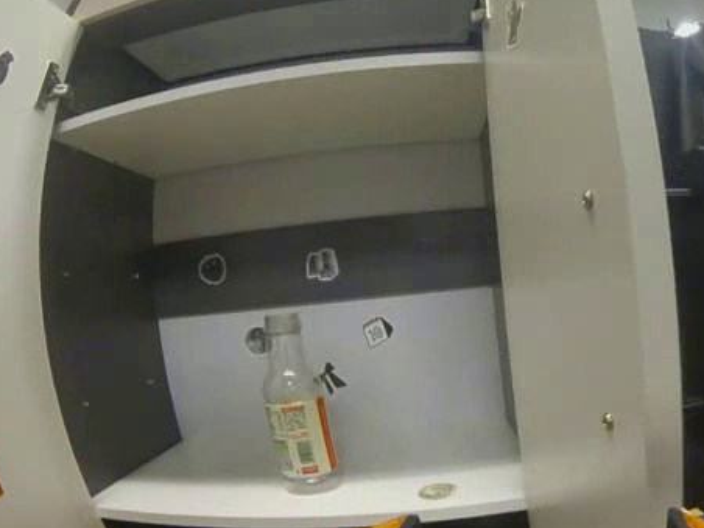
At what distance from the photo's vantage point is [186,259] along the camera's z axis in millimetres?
741

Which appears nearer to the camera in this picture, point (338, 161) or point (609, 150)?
point (609, 150)

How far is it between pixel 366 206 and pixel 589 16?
1.811 feet

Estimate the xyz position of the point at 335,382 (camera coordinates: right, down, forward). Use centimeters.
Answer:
(-2.9, 18.3, 67.8)

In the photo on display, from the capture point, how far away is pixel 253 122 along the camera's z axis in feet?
1.853

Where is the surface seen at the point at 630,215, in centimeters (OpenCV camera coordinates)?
(8.7, -1.9, 13.8)

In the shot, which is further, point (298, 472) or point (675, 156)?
point (675, 156)

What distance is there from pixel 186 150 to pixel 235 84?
208 millimetres

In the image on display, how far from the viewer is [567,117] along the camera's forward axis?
0.193m

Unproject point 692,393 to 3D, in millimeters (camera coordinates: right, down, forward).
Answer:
(699, 310, 820)

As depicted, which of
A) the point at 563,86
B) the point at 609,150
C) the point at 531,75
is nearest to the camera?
the point at 609,150

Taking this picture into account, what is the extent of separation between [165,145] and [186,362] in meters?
0.352

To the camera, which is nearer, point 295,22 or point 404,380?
point 295,22

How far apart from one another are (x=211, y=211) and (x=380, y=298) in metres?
0.305

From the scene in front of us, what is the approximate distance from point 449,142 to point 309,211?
229mm

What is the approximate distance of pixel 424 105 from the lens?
53.6cm

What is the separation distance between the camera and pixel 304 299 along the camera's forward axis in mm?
701

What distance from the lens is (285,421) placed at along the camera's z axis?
467 millimetres

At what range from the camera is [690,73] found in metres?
1.027

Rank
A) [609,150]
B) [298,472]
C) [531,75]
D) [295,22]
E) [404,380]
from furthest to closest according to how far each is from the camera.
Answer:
[404,380], [295,22], [298,472], [531,75], [609,150]

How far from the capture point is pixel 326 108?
1.774ft

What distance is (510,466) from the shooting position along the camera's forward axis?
1.544 feet

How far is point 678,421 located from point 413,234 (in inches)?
22.27
